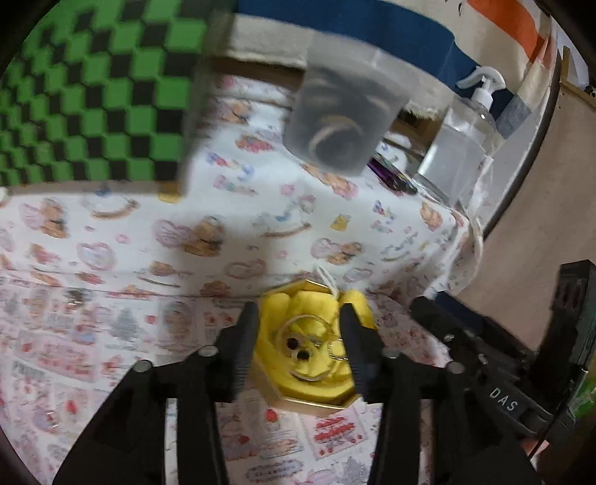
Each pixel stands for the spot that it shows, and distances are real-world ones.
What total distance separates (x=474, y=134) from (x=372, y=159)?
0.514 ft

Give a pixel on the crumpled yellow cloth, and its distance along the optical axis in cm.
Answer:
(298,302), 22.4 cm

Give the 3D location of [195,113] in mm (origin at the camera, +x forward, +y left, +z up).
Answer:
(107, 59, 79)

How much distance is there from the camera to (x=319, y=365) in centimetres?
18.0

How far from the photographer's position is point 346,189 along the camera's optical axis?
16.6 cm

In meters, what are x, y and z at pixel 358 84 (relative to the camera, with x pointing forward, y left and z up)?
(0.124, -0.043, 0.113)

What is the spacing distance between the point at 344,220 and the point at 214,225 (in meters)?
0.101

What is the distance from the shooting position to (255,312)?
0.103 metres

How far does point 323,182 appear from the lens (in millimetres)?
157

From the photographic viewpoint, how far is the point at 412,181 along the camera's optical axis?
0.255m

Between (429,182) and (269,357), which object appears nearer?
(269,357)

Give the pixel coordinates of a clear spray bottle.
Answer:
(465, 123)

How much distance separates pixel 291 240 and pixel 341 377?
5.05 inches

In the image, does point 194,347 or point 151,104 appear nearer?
point 151,104

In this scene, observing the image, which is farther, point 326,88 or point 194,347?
point 194,347

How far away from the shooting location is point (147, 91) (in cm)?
6.3

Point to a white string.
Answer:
(327, 278)

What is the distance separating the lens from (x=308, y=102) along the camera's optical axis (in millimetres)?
147

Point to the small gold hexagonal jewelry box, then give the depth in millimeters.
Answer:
(310, 401), 136 millimeters

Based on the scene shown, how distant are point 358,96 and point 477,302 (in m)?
0.356

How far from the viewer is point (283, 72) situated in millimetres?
186
